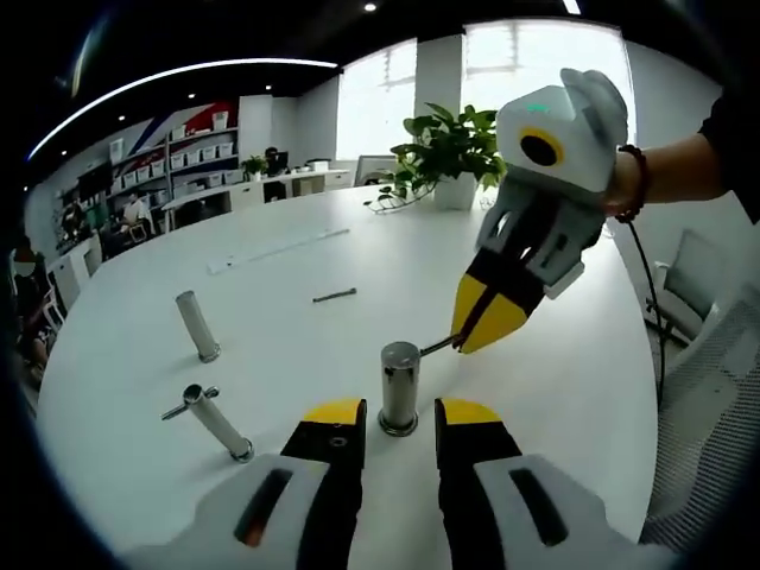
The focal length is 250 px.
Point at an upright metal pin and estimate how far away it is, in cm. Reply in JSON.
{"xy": [398, 382], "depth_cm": 12.0}
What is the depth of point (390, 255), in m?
0.400
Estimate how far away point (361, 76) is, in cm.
292.9
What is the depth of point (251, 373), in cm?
17.7
